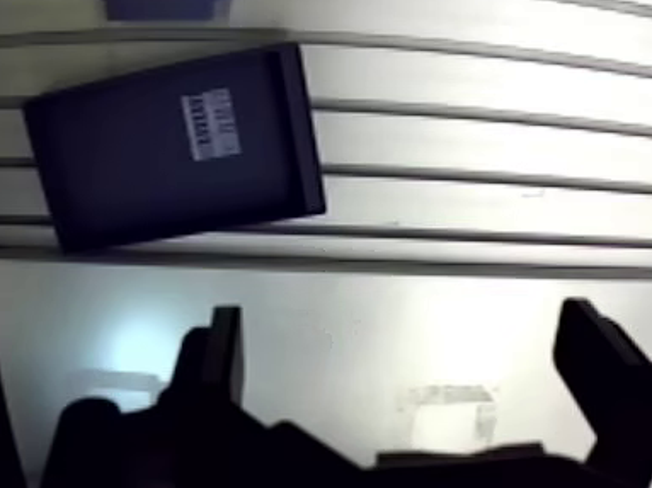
<question>How long does the white barcode label measure from end to end?
[a] 0.049 meters
[b] 0.248 meters
[c] 0.144 meters
[d] 0.084 meters</question>
<answer>a</answer>
<question>Quick check: width of the white barcode label?
[a] 0.076 meters
[b] 0.034 meters
[c] 0.166 meters</question>
<answer>b</answer>
<question>Depth estimate for the white barcode label, please.
[a] 0.476 meters
[b] 1.076 meters
[c] 0.716 meters
[d] 1.618 meters</question>
<answer>a</answer>
